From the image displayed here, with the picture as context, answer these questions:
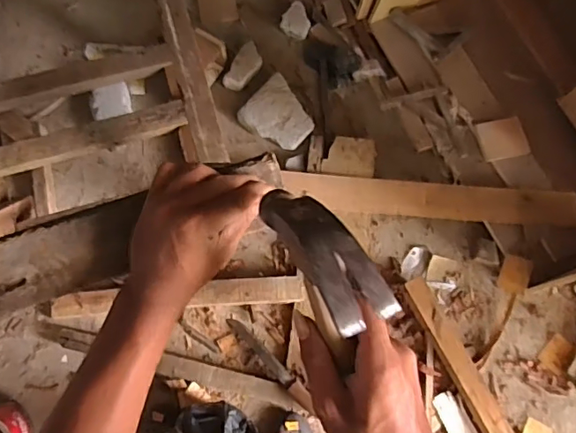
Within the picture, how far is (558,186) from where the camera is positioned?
163.0 cm

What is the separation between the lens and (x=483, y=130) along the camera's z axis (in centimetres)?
153.0

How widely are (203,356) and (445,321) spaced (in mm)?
635

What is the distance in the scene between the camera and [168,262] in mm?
389

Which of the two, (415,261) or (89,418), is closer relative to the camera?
(89,418)

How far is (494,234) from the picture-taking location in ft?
4.859

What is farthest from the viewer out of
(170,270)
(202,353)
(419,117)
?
(419,117)

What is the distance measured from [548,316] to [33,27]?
1.757 meters

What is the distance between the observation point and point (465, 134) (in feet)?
5.060

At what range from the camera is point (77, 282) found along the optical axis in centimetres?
43.9

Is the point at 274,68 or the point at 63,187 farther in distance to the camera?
the point at 274,68

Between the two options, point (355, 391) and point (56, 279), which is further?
point (56, 279)

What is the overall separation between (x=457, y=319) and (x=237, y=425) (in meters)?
0.653

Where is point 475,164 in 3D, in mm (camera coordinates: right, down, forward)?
(523, -151, 1530)

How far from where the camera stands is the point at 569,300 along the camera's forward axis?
147.9 centimetres

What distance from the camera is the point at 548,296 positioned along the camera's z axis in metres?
1.463

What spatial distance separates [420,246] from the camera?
58.79 inches

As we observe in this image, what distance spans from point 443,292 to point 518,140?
471 mm

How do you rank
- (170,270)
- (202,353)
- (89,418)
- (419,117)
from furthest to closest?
(419,117)
(202,353)
(170,270)
(89,418)

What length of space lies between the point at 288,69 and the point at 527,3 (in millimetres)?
774

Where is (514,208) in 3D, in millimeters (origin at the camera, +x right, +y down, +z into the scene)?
(604, -27, 1481)

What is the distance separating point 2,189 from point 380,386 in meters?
1.062

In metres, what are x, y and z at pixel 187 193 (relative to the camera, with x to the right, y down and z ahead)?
(-0.081, -0.018, 0.397)
